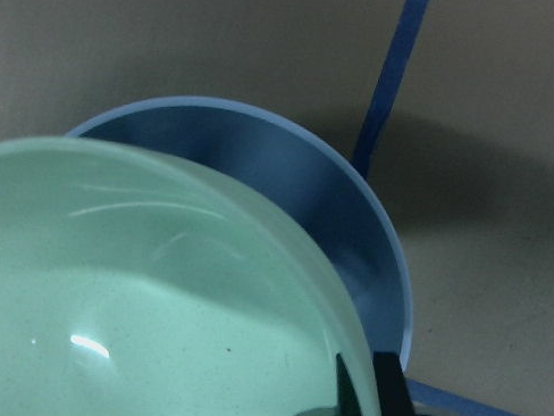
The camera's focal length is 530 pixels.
Operator: Would the gripper have to move left or right to meet the green bowl seen at (149,313)?
Robot: left
Operator: Could you estimate how far the green bowl seen at (149,313) is from the camera in centimeters? Leave out the unit.
Robot: 19.8
Operator: vertical gripper-frame offset to the green bowl seen at (149,313) in centimeters?
Robot: up by 0.9
